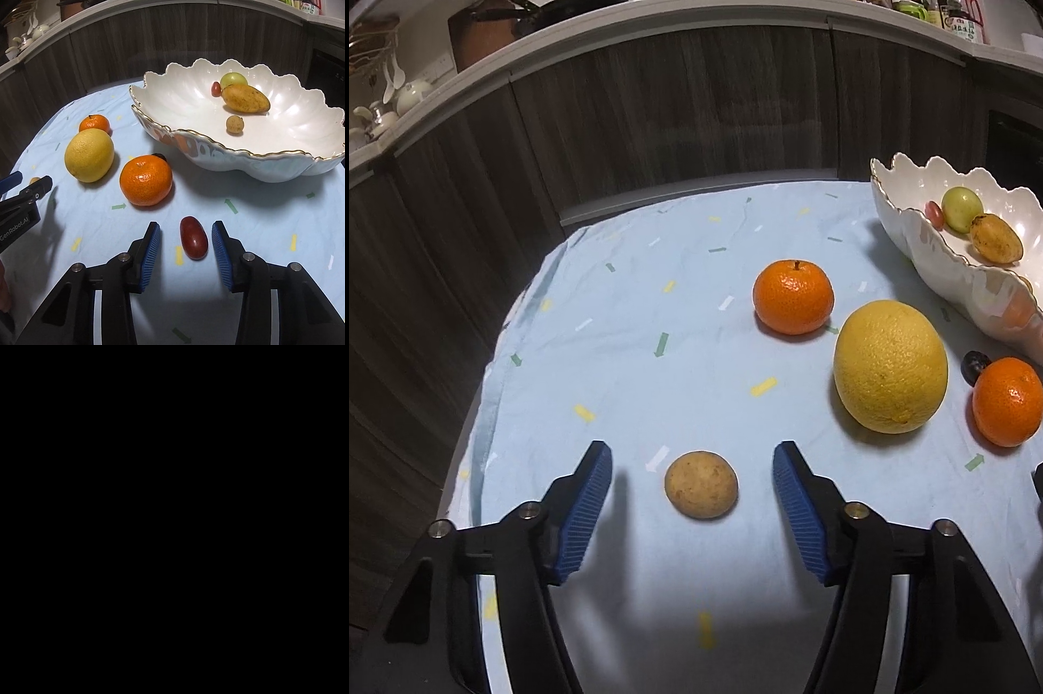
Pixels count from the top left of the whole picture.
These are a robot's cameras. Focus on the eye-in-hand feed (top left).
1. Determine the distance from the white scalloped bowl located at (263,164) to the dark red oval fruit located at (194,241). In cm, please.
6.8 cm
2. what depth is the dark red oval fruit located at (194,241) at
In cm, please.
10.5 cm
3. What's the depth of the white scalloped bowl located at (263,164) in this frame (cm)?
9.0 cm
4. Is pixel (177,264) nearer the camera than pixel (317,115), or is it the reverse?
Pixel (177,264)
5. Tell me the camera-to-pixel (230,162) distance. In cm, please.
10.2 cm
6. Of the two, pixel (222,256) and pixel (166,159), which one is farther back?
Pixel (166,159)
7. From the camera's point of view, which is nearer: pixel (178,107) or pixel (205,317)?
Pixel (205,317)
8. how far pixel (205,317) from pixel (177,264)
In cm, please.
4.7 cm
